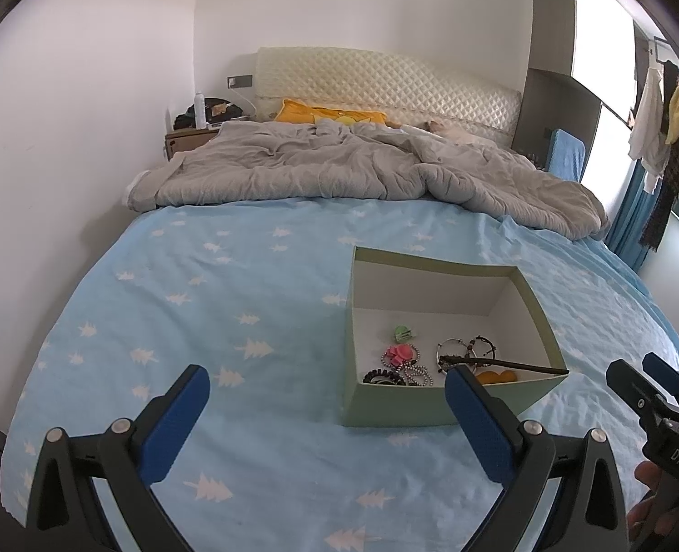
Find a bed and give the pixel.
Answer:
(248, 305)

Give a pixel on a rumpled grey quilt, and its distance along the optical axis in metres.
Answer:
(330,168), 0.659 metres

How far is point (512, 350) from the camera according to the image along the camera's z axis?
1.061 feet

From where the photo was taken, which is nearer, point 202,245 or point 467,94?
point 202,245

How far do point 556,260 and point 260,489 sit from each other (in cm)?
80.4

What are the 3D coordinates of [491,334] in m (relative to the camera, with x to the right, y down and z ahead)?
(0.233, 0.087, 0.376)

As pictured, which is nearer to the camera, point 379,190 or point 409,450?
point 409,450

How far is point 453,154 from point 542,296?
0.77 metres

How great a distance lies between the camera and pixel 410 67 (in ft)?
4.17

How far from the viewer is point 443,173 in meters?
0.66

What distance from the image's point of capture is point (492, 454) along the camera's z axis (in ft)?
0.22

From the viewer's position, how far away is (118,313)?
1.099 ft

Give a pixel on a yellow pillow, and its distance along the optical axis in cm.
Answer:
(325, 111), 134.8 cm

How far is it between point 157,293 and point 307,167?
46.0 cm

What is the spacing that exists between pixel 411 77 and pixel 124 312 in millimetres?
1740

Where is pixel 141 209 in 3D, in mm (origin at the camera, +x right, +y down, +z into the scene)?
(-509, -178, 575)

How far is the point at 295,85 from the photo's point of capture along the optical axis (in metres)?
1.35

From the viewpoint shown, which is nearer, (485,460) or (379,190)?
(485,460)

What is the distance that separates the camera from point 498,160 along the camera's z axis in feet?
3.13

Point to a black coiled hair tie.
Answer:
(382, 377)

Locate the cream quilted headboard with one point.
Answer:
(388, 89)

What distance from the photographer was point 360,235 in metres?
0.55

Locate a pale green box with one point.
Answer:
[444,407]
